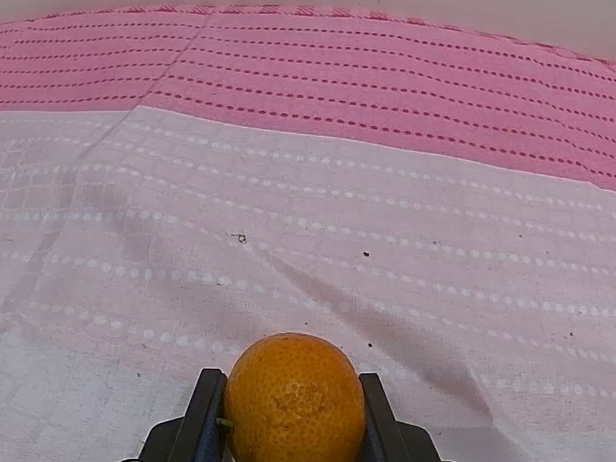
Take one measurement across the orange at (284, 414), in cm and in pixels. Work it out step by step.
Physical span ≈ 3.0 cm
Endpoints: (227, 419), (363, 409)
Span in the image = √((363 − 227)² + (419 − 409)²) = 136 px
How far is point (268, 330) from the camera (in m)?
0.140
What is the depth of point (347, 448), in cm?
9.2
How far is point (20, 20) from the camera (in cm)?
31.9
